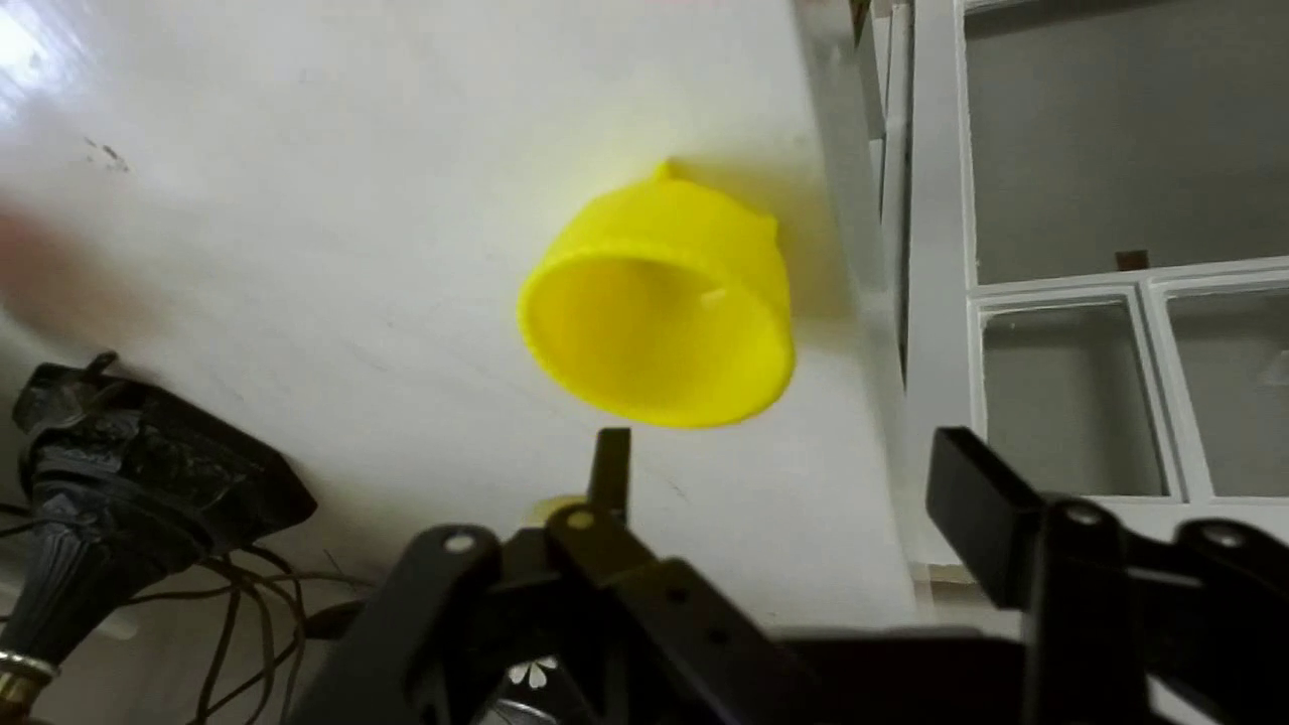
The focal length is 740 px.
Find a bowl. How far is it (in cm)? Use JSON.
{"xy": [655, 312], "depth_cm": 17.9}
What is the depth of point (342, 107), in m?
0.16
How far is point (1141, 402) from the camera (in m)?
0.57
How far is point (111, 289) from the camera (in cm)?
25.3
